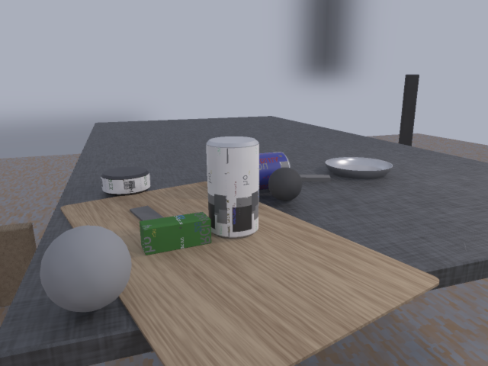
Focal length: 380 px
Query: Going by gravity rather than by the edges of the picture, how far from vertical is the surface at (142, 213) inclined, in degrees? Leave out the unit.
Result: 89
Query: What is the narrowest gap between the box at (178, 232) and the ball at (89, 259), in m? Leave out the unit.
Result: 0.064
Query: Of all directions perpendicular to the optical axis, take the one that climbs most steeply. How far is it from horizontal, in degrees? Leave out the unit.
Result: 75
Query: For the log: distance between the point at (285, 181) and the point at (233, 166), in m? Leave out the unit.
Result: 0.174
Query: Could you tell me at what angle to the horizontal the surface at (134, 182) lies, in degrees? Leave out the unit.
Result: 90
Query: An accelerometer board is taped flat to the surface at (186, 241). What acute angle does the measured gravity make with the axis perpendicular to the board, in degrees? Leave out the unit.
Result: 90
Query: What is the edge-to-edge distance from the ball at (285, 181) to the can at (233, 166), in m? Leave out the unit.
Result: 0.099
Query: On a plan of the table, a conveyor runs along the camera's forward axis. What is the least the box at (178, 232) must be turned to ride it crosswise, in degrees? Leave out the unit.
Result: 24
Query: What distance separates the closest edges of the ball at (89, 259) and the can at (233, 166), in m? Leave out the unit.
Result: 0.142
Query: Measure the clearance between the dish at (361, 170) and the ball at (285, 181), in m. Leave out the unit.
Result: 0.164
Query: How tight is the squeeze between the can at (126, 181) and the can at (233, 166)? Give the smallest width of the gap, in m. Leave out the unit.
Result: 0.209
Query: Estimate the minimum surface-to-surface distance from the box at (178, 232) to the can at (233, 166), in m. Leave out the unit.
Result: 0.008
